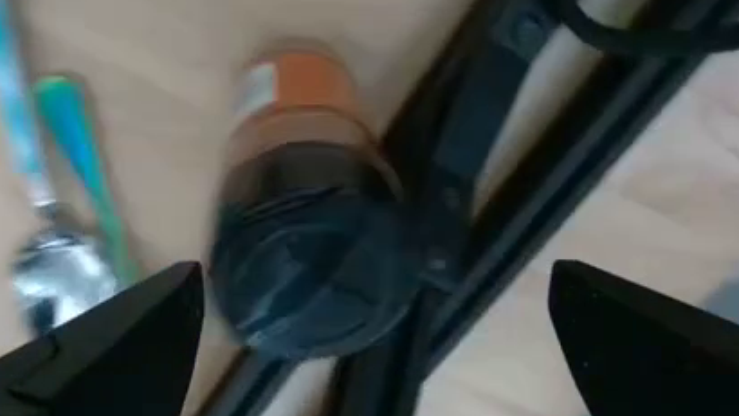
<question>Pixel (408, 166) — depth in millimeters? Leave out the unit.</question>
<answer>193</answer>
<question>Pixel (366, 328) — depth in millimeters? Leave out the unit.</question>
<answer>131</answer>
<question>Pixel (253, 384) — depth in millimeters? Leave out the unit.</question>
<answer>241</answer>
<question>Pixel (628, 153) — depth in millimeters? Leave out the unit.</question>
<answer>242</answer>
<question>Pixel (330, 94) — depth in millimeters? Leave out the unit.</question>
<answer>163</answer>
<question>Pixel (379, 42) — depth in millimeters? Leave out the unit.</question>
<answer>198</answer>
